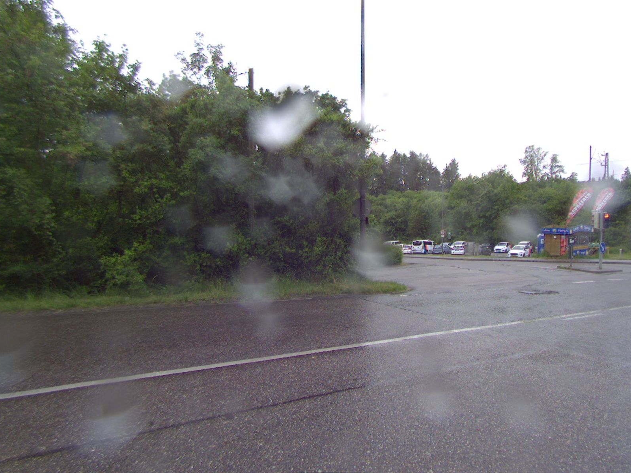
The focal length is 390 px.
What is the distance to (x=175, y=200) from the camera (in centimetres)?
1029

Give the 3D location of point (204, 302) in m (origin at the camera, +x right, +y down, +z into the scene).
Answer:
(-2.46, 1.43, 8.77)

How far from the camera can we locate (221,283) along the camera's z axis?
1026 cm

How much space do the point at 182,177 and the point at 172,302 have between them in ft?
10.3

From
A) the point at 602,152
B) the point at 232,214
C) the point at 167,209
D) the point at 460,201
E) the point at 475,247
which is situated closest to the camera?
the point at 167,209

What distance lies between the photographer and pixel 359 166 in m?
10.8

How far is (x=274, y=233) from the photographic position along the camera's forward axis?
36.4 ft

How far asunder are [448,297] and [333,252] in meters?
4.21

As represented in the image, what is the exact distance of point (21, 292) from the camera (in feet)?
28.1

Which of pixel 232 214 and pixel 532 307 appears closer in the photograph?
pixel 532 307

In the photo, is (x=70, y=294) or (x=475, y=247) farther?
(x=475, y=247)

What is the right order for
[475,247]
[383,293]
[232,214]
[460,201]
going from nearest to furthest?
[383,293] < [232,214] < [475,247] < [460,201]

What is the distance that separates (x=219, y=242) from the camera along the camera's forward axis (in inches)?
420

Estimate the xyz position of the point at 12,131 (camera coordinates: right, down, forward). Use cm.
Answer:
(-658, -219, 876)

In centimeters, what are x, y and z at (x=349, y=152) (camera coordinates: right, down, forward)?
(98, -234, 1128)

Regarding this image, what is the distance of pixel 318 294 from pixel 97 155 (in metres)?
6.02

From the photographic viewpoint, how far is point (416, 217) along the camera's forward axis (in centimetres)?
7295

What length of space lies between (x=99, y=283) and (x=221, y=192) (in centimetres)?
377

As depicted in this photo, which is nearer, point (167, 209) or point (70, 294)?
point (70, 294)

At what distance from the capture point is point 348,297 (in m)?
10.5

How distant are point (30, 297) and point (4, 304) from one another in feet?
2.71

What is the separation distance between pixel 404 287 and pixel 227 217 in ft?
19.6

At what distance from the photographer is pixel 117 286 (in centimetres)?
917
